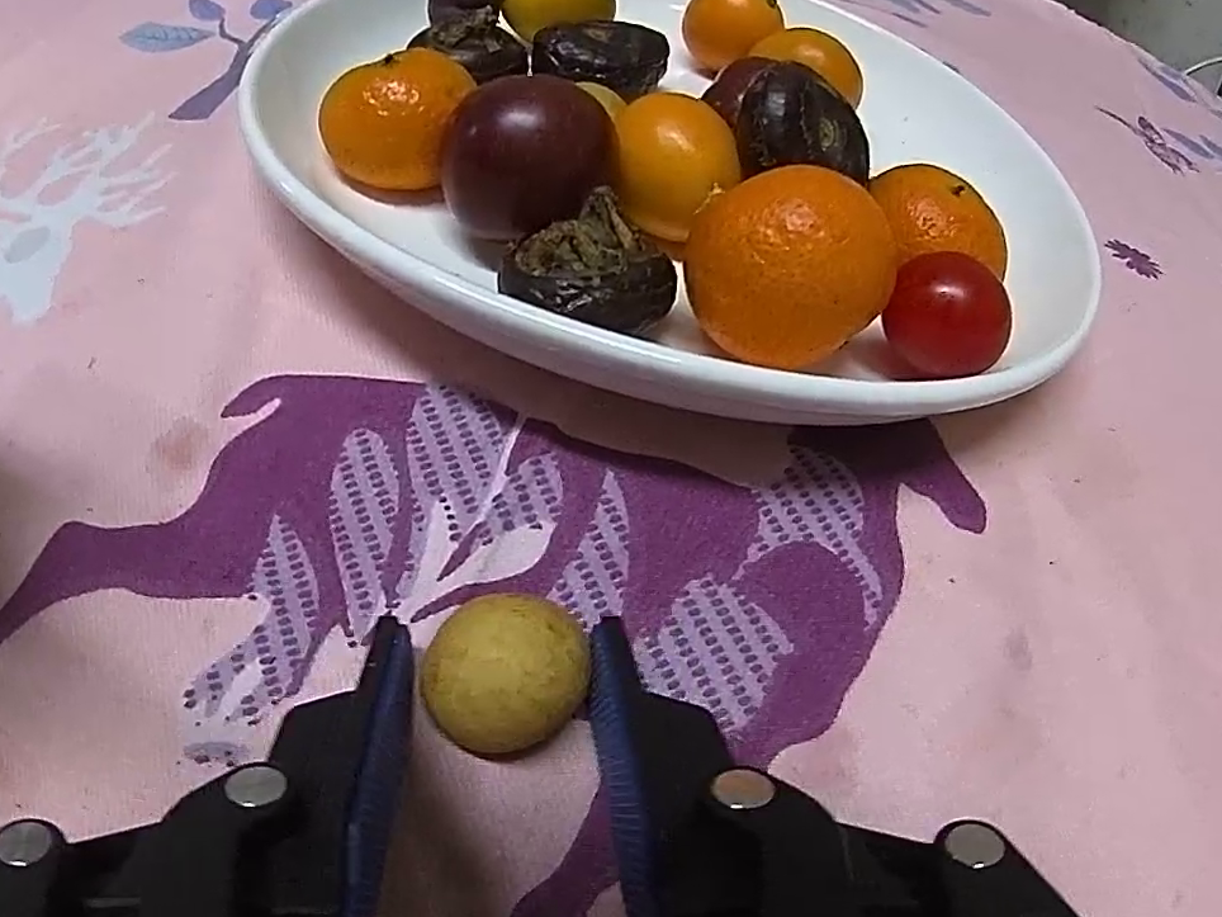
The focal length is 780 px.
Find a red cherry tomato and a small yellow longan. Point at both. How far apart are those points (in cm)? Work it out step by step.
Red cherry tomato: pixel (945, 313), depth ~ 14.3 cm
Small yellow longan: pixel (505, 675), depth ~ 11.1 cm
Offset across the image ~ 11.1 cm
Depth offset = 14.3 - 11.1 = 3.2 cm
Distance = sqrt(offset across the image**2 + depth offset**2) = sqrt(11.1**2 + 3.2**2) = 11.6 cm
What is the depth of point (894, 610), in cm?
13.5
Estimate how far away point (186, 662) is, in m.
0.13
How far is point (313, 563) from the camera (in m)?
0.14
